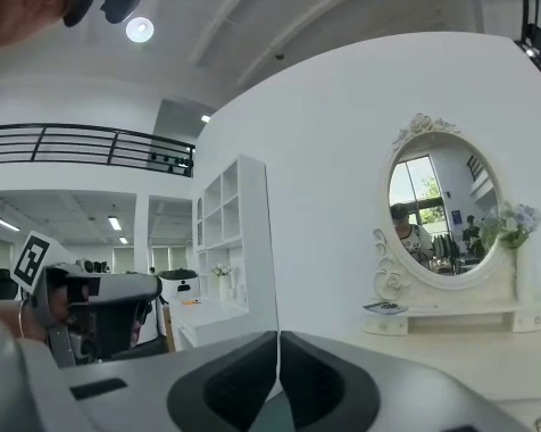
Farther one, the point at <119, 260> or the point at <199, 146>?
The point at <119, 260>.

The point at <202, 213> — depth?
1.8 meters.

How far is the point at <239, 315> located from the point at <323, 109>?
1.5 meters.

